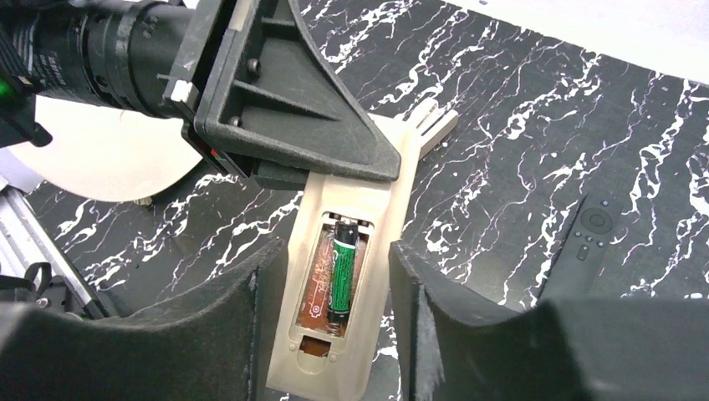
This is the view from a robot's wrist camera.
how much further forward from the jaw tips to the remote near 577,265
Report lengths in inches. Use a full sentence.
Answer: The axial distance from the jaws to the remote near 577,265 is 4.3in.
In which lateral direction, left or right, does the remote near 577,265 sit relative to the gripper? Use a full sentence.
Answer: To grasp the remote near 577,265, the jaws have to slide right.
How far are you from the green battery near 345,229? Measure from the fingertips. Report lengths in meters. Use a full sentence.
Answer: The green battery near 345,229 lies roughly 0.009m from the fingertips.
